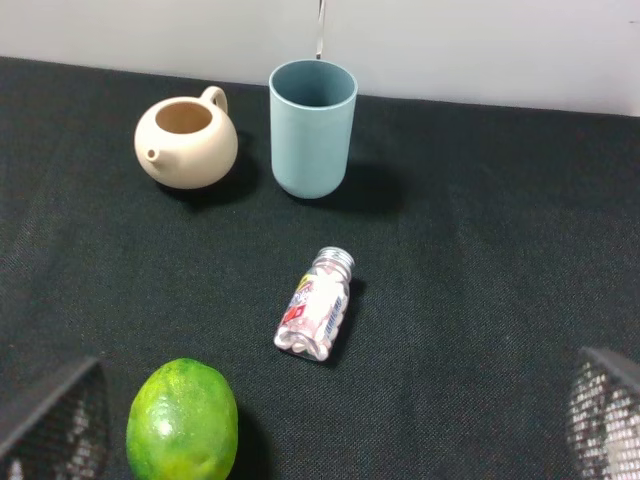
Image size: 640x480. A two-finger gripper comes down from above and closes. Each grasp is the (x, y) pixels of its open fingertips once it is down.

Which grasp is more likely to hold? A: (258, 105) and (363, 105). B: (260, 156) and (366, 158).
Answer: A

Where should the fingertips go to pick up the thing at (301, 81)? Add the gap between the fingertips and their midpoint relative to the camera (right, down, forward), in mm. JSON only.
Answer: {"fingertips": [[258, 109], [366, 114]], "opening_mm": 90, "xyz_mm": [-4, -110, 500]}

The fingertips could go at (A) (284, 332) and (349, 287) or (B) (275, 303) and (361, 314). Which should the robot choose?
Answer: B

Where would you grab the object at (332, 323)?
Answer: [[283, 294], [359, 318]]

